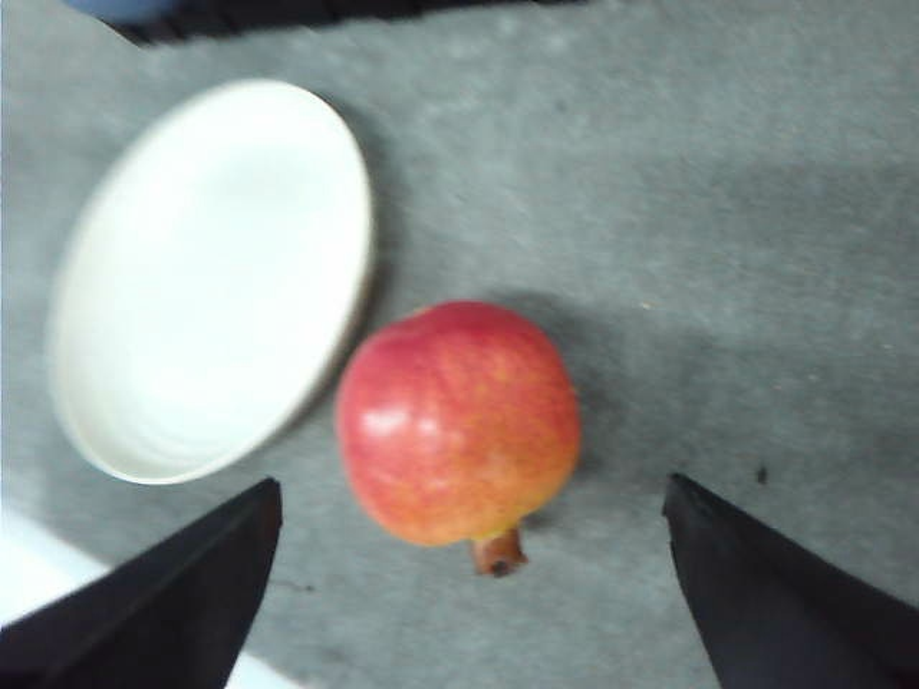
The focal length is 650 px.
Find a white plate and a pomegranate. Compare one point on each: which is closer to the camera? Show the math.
White plate: at (216, 272), depth ≈ 33.6 cm
Pomegranate: at (457, 424), depth ≈ 17.6 cm
Compare the depths: 17.6 < 33.6
Closer: pomegranate
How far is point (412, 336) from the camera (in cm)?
19.1
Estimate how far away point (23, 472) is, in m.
0.37
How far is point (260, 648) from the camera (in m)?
0.27
